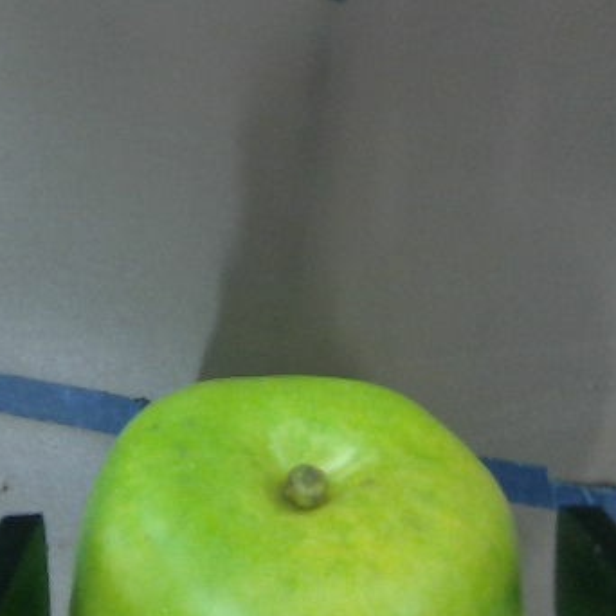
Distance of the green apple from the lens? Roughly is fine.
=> 13 cm
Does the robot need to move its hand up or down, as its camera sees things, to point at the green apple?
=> up
